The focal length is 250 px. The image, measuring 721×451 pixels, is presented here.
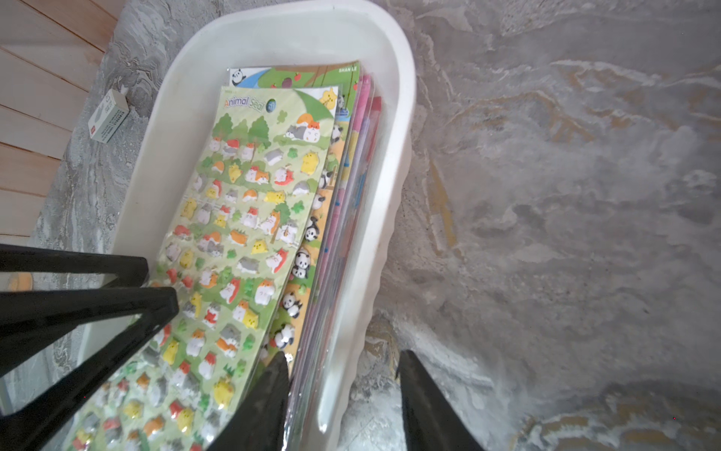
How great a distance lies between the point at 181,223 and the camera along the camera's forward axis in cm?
16.0

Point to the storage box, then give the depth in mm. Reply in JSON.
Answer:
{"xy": [398, 117], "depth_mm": 100}

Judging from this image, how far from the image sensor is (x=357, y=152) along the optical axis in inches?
5.26

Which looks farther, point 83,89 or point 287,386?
point 83,89

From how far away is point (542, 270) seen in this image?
0.121 m

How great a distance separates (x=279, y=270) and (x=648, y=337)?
0.529 feet

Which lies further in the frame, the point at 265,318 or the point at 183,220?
the point at 183,220

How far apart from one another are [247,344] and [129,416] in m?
0.089

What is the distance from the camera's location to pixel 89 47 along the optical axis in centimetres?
39.1

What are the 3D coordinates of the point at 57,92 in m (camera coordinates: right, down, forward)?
(-0.446, -0.187, 0.386)

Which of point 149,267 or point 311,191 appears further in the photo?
point 149,267

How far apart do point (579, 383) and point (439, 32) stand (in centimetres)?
19.0

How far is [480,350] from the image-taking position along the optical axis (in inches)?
4.97

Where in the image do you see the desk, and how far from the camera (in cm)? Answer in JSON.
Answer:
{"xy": [546, 195], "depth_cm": 12.4}

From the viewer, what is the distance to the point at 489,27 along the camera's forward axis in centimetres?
14.8

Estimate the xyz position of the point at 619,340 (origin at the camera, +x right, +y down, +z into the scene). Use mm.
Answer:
(114, 46, 107)

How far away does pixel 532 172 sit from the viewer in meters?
0.128

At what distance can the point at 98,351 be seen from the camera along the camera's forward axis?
10.2cm

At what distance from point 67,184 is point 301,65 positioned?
42.9 cm
